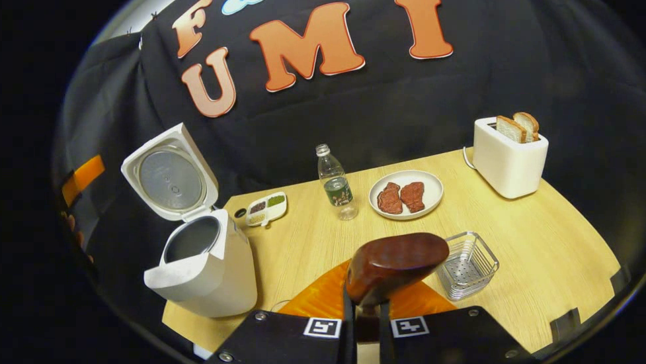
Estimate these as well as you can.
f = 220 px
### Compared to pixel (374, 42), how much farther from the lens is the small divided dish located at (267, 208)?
21 centimetres.

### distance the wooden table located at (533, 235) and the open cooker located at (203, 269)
63 centimetres.

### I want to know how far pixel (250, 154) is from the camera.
91 centimetres.

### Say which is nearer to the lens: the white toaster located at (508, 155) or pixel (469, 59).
The white toaster located at (508, 155).

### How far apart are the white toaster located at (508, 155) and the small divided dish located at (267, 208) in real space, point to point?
74 centimetres.

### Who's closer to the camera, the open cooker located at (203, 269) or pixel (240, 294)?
The open cooker located at (203, 269).

